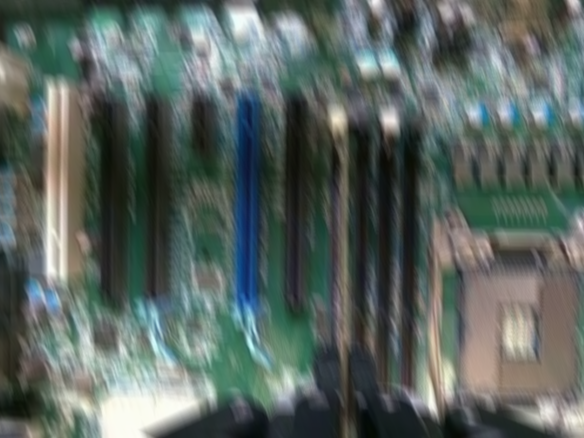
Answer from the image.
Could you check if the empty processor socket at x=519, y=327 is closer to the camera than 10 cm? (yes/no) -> No
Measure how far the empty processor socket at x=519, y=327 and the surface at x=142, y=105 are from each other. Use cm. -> 19.2 cm
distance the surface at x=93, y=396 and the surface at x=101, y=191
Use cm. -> 9.4 cm
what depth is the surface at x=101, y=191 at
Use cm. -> 20.3 cm
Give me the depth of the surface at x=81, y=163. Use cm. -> 20.9 cm
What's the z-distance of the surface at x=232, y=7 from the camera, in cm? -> 20.7 cm
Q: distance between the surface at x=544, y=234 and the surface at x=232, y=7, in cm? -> 16.8 cm
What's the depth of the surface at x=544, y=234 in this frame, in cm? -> 19.2 cm
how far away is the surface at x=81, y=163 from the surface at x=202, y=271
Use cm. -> 7.3 cm
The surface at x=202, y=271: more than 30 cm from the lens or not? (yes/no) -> No
